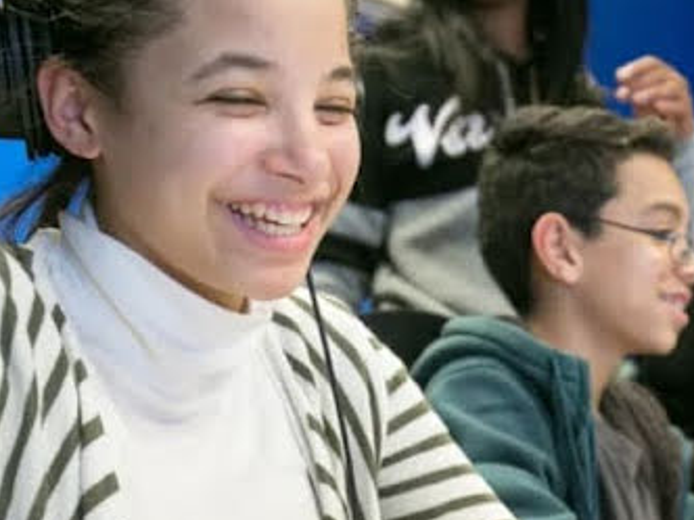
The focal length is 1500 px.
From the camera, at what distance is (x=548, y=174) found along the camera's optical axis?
170 centimetres

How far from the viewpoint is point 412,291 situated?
1.74m

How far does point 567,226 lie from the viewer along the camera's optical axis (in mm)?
1686

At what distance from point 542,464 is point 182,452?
21.3 inches

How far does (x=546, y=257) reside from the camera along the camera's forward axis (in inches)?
66.1

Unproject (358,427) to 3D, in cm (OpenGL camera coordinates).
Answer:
(1, -11, -100)

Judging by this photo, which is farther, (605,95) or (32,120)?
(605,95)

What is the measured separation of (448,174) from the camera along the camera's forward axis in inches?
69.4

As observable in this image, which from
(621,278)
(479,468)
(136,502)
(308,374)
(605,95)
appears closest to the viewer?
(136,502)

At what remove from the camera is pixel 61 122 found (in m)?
0.98

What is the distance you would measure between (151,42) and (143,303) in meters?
0.17

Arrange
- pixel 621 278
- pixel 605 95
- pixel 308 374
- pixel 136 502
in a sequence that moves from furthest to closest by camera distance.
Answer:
pixel 605 95 > pixel 621 278 > pixel 308 374 > pixel 136 502

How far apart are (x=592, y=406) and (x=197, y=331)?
72 cm

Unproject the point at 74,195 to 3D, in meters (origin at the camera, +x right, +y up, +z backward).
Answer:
(-0.18, 0.04, -1.00)

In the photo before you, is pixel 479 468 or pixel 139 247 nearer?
pixel 139 247

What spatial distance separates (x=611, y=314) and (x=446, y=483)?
2.22ft

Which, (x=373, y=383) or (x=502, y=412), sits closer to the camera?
(x=373, y=383)

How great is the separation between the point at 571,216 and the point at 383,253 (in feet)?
0.76

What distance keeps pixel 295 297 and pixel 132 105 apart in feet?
0.65

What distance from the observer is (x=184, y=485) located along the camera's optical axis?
89cm

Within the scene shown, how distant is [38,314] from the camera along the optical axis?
86 centimetres

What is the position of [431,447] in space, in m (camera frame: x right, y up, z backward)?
(0.06, -0.13, -1.03)

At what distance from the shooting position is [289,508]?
36.8 inches
